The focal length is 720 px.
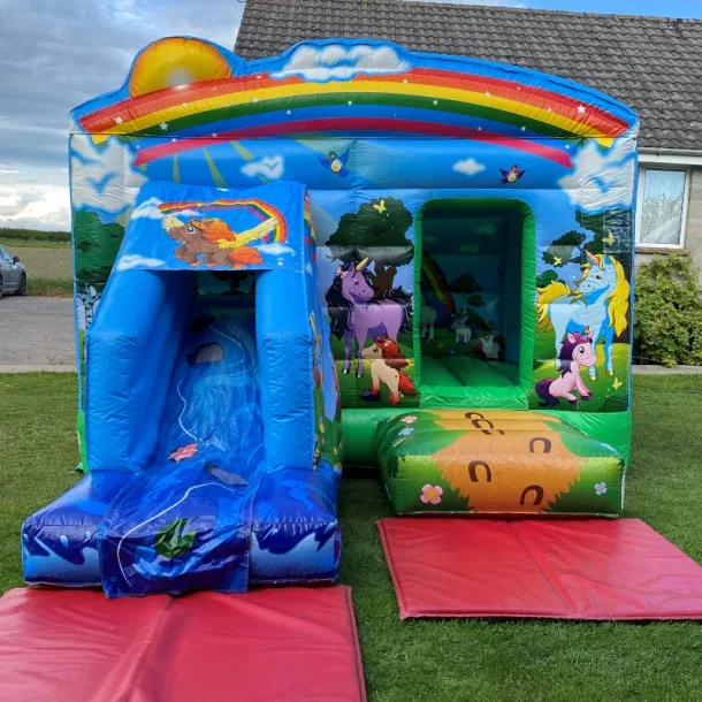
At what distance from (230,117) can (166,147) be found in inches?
17.3

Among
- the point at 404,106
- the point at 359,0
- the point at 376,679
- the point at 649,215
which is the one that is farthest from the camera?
the point at 359,0

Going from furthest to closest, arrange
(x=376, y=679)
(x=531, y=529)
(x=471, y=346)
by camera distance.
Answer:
(x=471, y=346) → (x=531, y=529) → (x=376, y=679)

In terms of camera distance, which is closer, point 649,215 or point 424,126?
point 424,126

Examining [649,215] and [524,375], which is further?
[649,215]

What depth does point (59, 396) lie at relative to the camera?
6910 mm

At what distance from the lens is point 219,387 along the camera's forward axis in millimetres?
3941

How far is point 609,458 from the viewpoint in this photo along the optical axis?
12.2 feet

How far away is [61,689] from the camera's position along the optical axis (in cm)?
223

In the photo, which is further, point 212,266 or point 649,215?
point 649,215

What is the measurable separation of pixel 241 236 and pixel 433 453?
5.03ft

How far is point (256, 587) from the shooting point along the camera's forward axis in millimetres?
2959

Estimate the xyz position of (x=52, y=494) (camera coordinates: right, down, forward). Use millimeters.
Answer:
(-1704, 817, 4117)

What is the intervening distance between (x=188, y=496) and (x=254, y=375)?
112 cm

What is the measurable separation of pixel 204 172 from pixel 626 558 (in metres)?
3.21

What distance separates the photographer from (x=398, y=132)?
14.7ft

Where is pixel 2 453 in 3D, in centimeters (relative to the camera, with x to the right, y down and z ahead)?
(-238, 71, 494)

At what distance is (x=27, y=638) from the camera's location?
2549 mm

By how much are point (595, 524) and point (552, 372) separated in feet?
3.67

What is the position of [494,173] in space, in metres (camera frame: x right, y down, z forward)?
(0.89, -1.11, 4.50)

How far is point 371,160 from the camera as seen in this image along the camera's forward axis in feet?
14.8

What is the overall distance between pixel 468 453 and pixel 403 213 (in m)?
1.62

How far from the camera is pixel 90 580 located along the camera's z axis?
9.53ft
